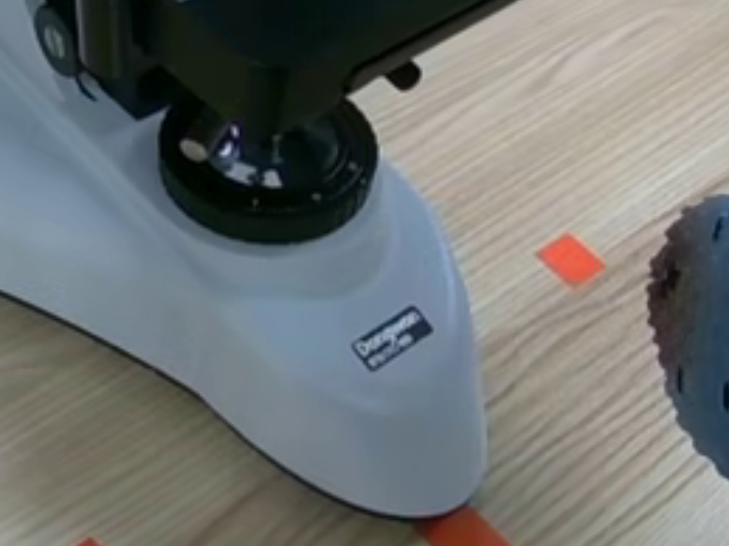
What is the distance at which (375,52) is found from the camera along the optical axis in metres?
0.21

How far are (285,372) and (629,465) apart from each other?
0.416ft

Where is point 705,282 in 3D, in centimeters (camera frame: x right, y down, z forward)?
(3.2, 0.1, 11.5)

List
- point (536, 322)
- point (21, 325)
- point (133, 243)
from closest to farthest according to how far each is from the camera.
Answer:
point (133, 243) → point (21, 325) → point (536, 322)

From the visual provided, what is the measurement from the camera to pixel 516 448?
370mm

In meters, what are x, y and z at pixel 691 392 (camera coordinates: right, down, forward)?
(0.032, 0.012, 0.119)

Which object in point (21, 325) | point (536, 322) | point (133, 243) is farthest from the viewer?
point (536, 322)

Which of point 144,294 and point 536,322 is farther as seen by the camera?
point 536,322

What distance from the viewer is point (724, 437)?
0.376 ft

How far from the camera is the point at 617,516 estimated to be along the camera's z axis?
14.17 inches

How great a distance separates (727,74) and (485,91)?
110 millimetres

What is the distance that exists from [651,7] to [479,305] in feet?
0.69

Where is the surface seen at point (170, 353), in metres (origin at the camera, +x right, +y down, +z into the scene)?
(-0.059, 0.024, 0.331)

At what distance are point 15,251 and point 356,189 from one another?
10.9 centimetres

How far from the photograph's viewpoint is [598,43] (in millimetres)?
518

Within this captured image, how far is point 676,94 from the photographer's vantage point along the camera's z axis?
19.71 inches

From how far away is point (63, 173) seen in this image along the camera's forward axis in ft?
1.10

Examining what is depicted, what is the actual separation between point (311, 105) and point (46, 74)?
0.15m

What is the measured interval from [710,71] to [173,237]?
0.29 metres

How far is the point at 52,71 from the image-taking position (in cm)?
32.4

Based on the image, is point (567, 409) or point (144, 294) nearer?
point (144, 294)

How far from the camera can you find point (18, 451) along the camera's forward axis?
337mm
